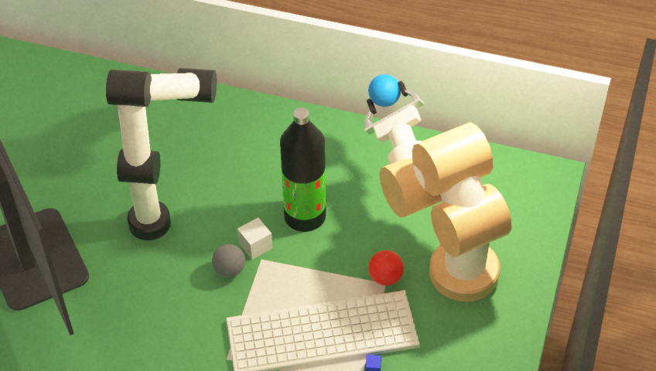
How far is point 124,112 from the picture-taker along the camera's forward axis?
2287 millimetres

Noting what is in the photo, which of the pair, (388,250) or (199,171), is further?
(199,171)

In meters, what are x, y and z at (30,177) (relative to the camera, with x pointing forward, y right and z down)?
(2.635, -0.642, -0.018)

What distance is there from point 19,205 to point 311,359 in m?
0.615

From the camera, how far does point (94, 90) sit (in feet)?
9.195

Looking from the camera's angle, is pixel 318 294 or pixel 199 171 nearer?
pixel 318 294

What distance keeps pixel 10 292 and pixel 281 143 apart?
2.029 ft

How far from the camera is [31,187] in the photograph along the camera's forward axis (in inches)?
103.03

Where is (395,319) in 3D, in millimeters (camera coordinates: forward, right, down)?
(2371, 132, 261)

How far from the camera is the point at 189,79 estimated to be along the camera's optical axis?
2.404 m

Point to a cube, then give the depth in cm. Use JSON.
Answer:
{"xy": [373, 362], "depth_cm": 229.5}

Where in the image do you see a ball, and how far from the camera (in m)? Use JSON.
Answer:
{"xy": [384, 90], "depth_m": 2.457}

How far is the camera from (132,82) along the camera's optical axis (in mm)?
2248

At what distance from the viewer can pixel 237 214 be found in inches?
100.97

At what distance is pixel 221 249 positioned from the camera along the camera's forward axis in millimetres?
2426

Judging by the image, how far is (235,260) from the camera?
2.416m

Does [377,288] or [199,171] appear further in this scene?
[199,171]

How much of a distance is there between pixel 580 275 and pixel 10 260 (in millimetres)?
1598

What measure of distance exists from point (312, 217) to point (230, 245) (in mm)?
184
